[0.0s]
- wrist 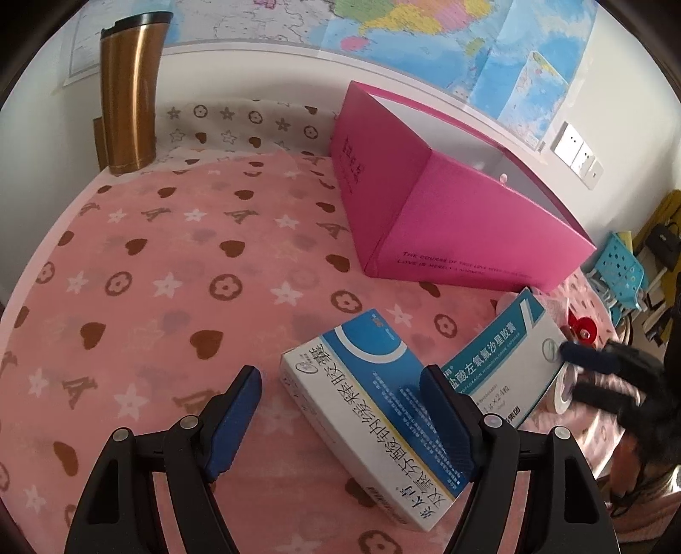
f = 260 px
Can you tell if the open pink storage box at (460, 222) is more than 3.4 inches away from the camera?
Yes.
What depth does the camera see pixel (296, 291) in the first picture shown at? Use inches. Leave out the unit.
6.4
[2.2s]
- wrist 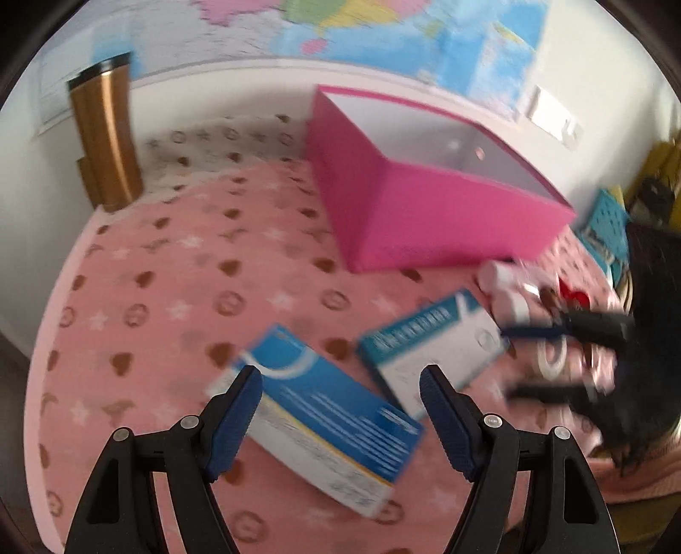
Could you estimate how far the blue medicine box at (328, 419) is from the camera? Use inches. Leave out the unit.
4.8
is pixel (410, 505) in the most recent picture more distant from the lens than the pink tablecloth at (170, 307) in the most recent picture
No.
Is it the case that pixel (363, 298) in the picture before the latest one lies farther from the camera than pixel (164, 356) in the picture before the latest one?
Yes.
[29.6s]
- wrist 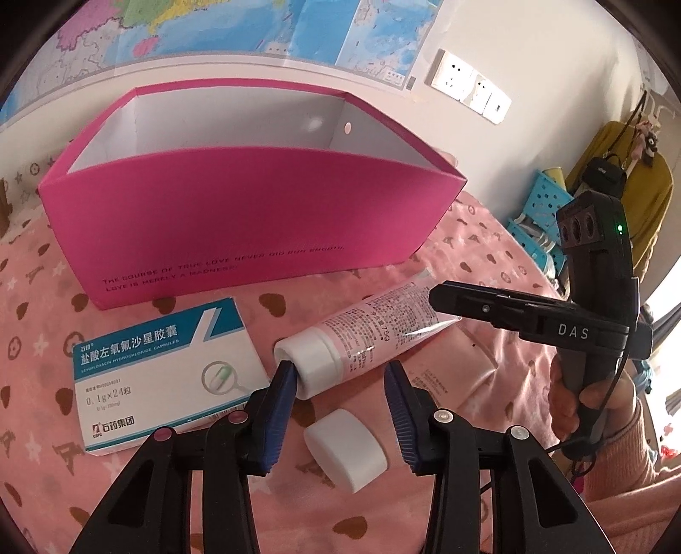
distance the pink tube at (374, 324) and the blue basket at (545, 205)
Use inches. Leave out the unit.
33.0
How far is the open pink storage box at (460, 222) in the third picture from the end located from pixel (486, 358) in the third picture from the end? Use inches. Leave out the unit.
3.4
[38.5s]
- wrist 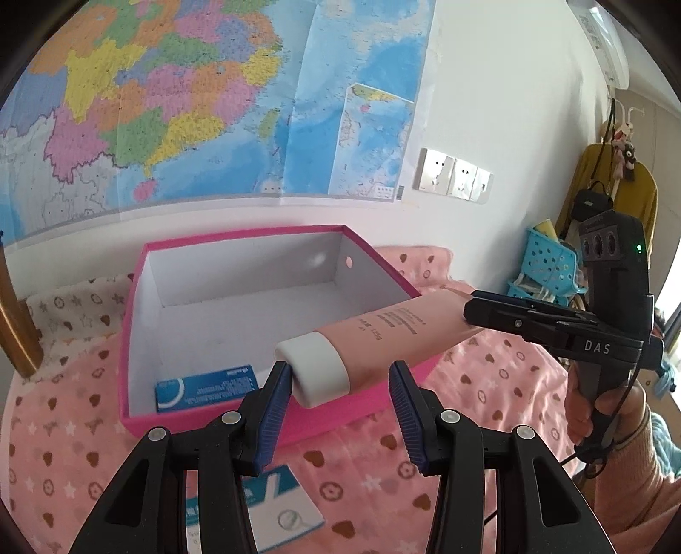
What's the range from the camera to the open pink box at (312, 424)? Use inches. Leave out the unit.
8.0
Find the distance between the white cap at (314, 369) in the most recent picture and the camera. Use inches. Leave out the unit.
4.6
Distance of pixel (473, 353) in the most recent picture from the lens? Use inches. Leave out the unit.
14.0
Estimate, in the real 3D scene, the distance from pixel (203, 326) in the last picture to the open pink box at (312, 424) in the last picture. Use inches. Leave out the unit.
7.7
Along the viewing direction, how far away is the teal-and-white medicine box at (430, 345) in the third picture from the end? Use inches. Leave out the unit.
6.5
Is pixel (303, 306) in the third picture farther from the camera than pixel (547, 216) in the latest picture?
No.
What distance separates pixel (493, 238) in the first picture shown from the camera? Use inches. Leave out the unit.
6.7
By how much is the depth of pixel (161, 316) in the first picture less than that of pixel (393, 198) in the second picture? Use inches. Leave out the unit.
1.3
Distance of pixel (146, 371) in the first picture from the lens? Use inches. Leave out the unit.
4.0
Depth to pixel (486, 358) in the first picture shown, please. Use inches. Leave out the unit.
5.4
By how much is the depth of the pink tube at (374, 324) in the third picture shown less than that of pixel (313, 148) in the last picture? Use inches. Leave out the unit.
6.9
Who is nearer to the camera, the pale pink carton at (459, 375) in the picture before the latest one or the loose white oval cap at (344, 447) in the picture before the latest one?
loose white oval cap
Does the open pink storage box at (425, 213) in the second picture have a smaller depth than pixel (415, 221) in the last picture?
Yes.
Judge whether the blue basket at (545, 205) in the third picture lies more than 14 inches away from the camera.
Yes.
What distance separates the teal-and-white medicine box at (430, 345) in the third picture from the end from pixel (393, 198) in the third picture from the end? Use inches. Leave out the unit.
3.9
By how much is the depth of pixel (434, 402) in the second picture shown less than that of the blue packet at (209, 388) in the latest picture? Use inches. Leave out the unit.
4.7
